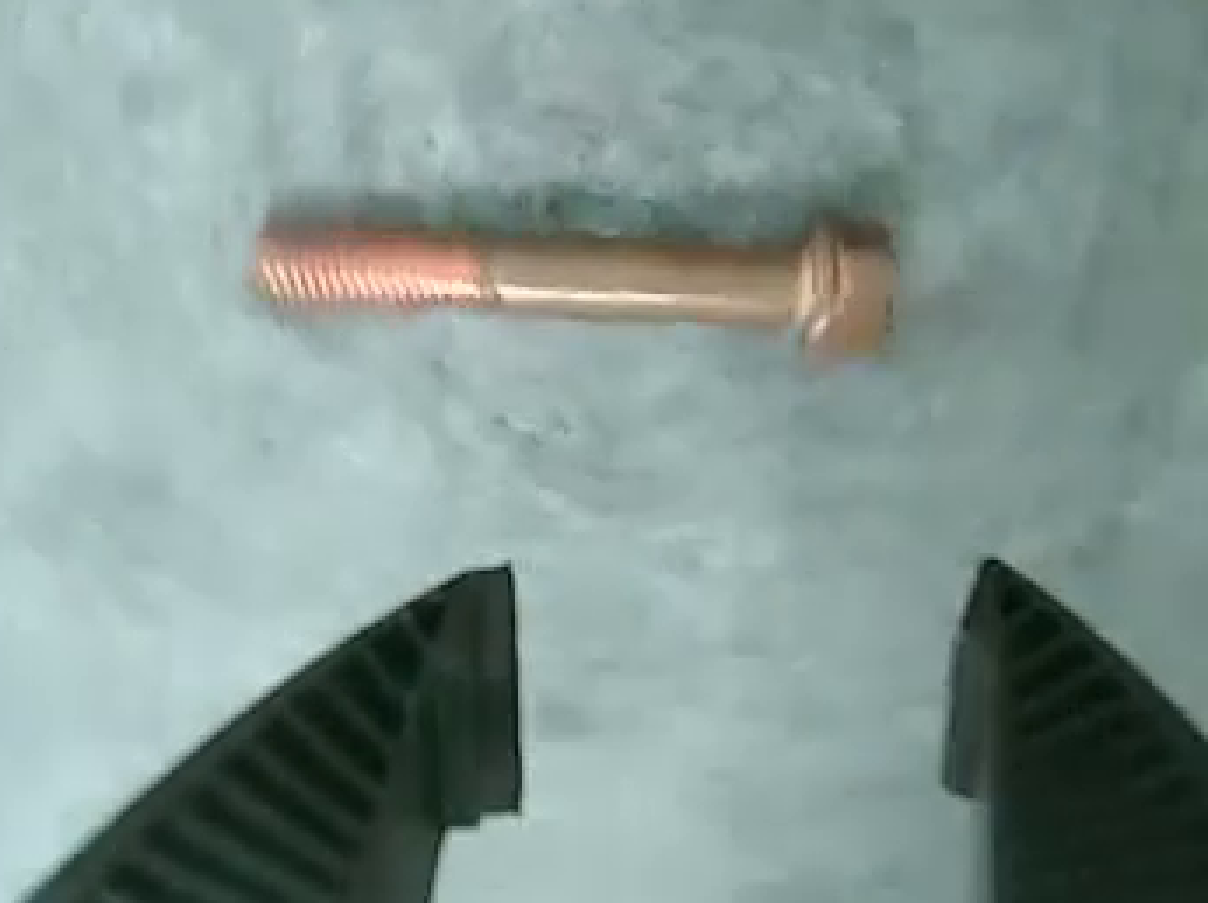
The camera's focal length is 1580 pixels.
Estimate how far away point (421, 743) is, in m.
0.11
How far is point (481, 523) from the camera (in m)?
0.21
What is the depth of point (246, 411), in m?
0.20
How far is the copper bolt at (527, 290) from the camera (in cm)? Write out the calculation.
Real size ~ 7.8 cm
Edges: (257, 290), (894, 290)
Size in the image = 894 - 257 = 637 px
Depth = focal length * real size / size in the image = 1580 * 7.8 / 637 = 19.3 cm
